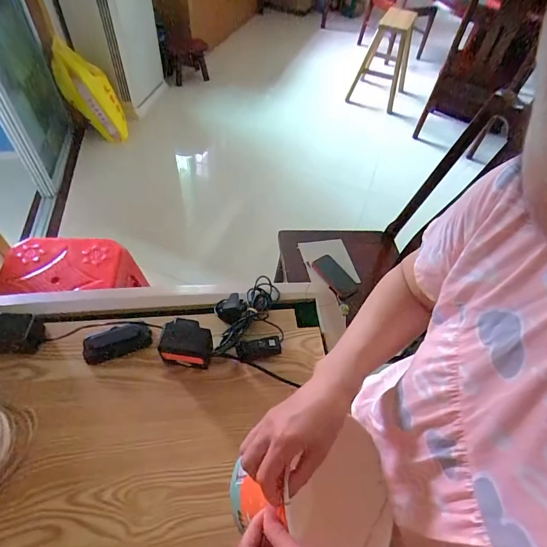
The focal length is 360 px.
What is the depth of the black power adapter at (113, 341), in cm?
61.5
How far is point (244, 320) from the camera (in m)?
0.636
